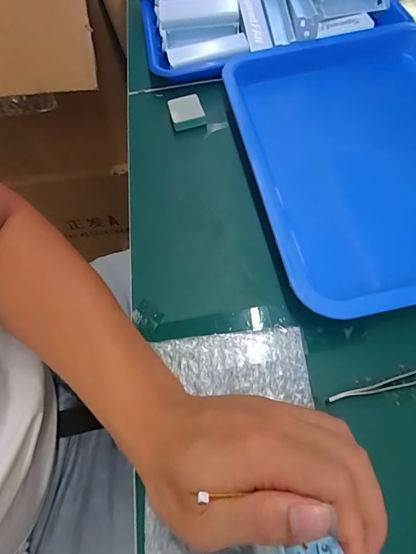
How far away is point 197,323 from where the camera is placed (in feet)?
1.026

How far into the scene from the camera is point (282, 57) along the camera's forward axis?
40.4 centimetres

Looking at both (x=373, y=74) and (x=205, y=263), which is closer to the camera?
(x=205, y=263)

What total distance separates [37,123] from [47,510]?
649 millimetres

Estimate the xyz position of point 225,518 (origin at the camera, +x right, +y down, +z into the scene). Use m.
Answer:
(0.009, 0.110, 0.188)

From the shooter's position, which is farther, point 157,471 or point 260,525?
point 157,471

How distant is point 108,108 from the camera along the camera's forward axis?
666mm

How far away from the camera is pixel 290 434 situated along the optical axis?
205 mm

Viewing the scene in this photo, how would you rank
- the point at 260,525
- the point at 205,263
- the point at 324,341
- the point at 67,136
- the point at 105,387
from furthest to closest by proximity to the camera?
1. the point at 67,136
2. the point at 205,263
3. the point at 324,341
4. the point at 105,387
5. the point at 260,525

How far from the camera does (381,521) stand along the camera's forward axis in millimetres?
195

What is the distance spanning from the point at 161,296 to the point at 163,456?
0.448 feet

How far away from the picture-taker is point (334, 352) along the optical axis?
290 mm

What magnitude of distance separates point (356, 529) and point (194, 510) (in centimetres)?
7.5

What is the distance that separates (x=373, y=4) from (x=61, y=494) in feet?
2.216

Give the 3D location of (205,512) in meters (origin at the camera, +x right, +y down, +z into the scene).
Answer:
(-0.001, 0.110, 0.192)

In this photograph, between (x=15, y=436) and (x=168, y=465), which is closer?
(x=168, y=465)

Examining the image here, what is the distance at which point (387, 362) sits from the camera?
28.3cm

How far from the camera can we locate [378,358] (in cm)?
28.6

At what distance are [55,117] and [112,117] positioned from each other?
0.119m

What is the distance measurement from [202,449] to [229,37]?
1.485 ft

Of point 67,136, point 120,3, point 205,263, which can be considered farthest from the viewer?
point 67,136

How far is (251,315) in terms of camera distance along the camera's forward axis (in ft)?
1.013

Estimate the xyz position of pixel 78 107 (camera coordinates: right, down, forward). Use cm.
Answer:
(-25.0, -33.2, 67.6)
